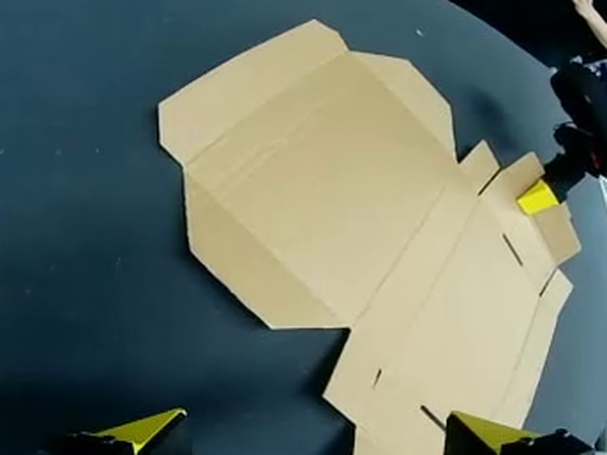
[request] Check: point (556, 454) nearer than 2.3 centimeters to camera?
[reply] Nope.
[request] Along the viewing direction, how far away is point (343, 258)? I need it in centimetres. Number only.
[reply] 23.6
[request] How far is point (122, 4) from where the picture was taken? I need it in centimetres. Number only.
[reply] 21.7
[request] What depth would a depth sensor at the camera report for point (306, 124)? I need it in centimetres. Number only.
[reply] 25.3
